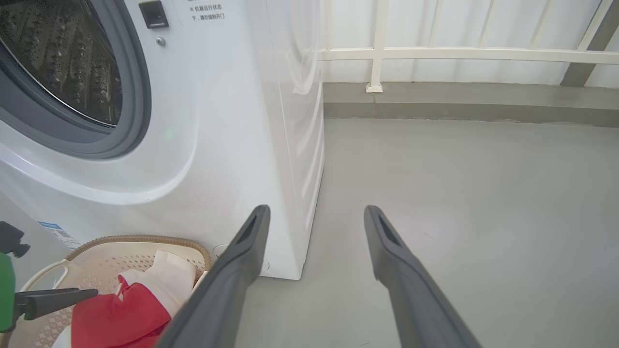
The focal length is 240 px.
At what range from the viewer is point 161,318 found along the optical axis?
342 mm

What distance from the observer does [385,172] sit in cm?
68.3

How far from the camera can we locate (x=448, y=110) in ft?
2.839

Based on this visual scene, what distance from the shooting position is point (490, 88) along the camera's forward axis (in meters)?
0.926

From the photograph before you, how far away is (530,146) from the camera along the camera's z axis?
2.332 ft

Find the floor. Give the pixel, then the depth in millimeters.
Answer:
(483, 193), 583 millimeters

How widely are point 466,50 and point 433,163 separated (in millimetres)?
501

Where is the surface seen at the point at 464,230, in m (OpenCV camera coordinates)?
(0.326, 0.075, 0.502)

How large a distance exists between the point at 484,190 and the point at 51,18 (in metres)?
1.003

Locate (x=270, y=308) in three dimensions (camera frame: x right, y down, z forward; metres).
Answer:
(-0.070, 0.201, 0.425)

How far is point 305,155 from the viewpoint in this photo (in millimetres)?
426

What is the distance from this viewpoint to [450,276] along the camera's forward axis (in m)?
0.423

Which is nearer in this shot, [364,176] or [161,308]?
[161,308]

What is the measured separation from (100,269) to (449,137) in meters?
0.977

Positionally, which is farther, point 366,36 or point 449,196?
point 366,36

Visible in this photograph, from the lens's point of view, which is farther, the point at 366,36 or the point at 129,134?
the point at 366,36

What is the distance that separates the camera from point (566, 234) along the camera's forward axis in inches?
18.25

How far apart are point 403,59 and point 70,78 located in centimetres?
97.7
